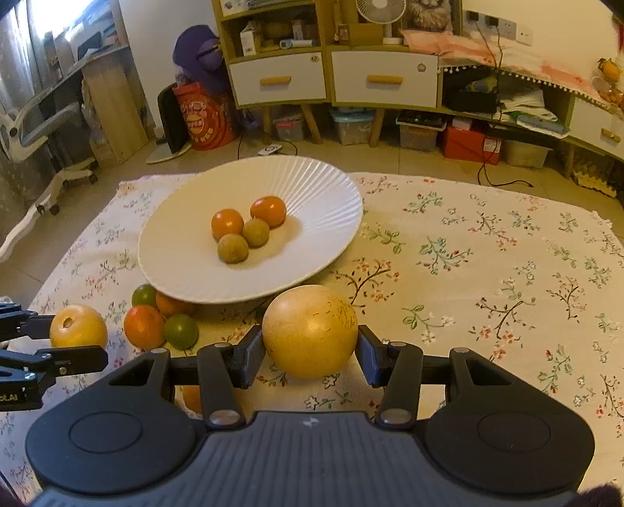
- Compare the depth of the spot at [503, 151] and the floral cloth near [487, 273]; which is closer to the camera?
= floral cloth near [487, 273]
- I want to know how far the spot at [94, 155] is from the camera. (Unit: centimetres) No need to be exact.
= 138
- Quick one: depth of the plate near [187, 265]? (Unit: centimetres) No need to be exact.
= 24
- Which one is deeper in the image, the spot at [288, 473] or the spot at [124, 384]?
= spot at [124, 384]
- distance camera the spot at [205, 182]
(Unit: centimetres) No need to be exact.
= 31
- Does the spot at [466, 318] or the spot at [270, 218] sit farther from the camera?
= spot at [270, 218]
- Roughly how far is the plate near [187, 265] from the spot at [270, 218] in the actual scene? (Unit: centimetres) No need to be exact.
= 9
